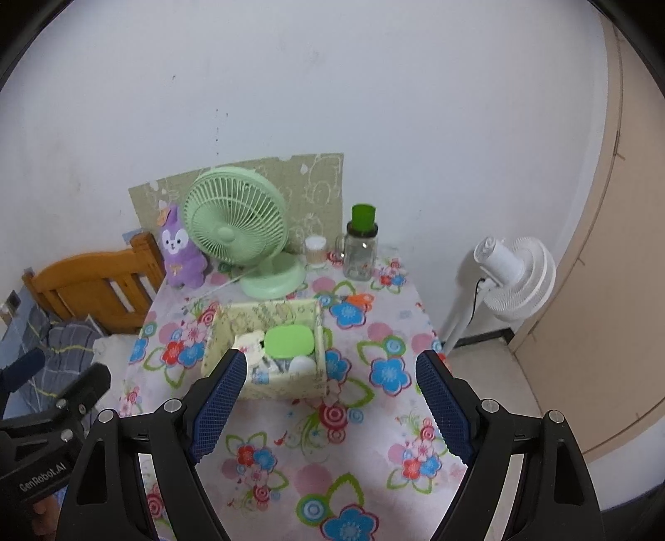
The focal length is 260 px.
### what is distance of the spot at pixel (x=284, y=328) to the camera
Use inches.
18.7 inches

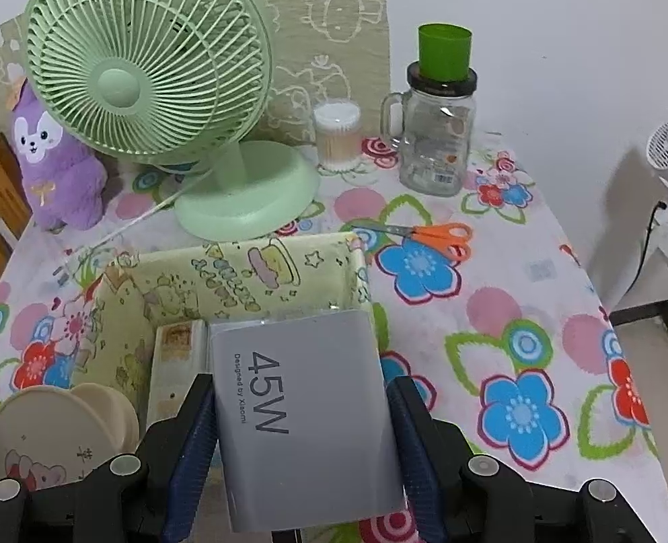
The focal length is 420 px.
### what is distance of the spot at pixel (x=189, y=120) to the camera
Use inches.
11.1 inches

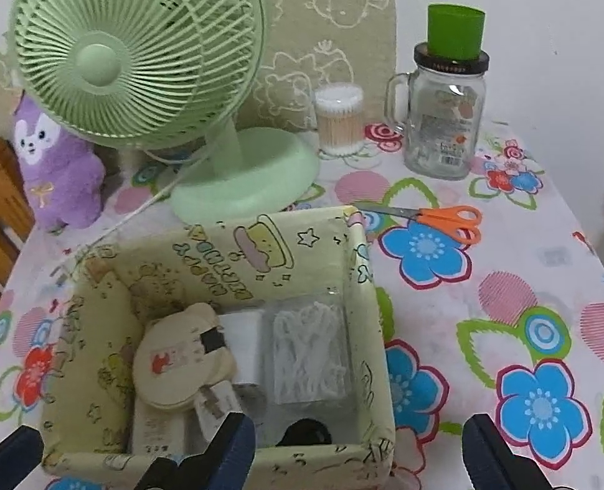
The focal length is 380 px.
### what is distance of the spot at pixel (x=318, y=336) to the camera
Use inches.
10.1 inches

